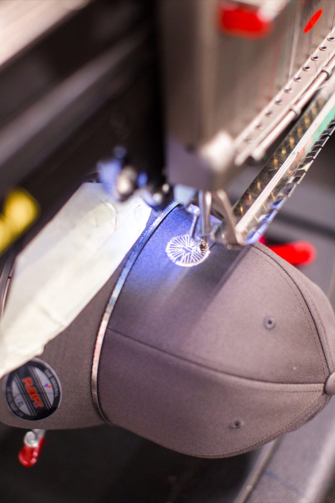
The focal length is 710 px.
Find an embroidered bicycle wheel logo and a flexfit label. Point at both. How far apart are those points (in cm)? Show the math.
Embroidered bicycle wheel logo: pixel (186, 251), depth ≈ 41.5 cm
Flexfit label: pixel (32, 390), depth ≈ 42.9 cm
Difference across the image ≈ 12.6 cm
Depth difference = 42.9 − 41.5 = 1.4 cm
Straight-line distance = √(difference across the image² + depth difference²) = √(12.6² + 1.4²) = 12.7 cm
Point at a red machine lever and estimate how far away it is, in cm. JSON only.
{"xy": [294, 251], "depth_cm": 65.8}
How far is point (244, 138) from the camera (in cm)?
34.1
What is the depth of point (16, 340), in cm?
39.2
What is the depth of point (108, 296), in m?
0.41
